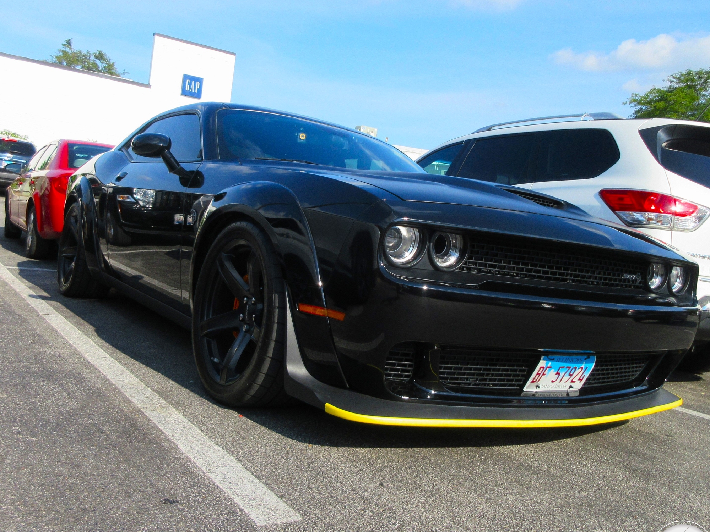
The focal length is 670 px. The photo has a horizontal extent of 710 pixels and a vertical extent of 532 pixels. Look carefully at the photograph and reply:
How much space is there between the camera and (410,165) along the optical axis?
4.13 metres

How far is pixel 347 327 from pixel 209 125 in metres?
1.90

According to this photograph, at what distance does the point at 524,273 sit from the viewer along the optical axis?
7.62 ft

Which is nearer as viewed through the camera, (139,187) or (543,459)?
(543,459)

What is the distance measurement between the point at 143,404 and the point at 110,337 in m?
1.26

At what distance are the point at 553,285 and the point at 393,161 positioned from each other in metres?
1.87

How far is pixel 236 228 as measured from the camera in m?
2.75

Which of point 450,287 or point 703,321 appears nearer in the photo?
point 450,287

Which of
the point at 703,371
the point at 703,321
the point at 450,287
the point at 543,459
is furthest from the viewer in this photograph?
the point at 703,371

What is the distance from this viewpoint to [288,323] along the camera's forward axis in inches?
94.4

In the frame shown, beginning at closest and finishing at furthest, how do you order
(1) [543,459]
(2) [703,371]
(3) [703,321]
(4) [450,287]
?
(4) [450,287] → (1) [543,459] → (3) [703,321] → (2) [703,371]

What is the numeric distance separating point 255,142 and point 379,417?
1892 millimetres

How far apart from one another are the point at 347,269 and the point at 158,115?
113 inches

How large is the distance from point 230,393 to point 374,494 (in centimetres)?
84

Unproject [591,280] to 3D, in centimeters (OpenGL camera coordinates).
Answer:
(88, -5, -248)

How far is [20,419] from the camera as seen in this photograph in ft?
8.00

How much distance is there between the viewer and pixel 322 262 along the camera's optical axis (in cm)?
230

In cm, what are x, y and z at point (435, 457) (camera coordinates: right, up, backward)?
(30, -70, -246)

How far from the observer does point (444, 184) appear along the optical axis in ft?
9.66

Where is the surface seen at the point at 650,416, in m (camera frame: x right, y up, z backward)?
(1.51, -0.77, -3.40)

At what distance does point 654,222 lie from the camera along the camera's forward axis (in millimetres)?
3820

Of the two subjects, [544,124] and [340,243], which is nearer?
[340,243]

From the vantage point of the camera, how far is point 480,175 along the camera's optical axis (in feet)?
18.1
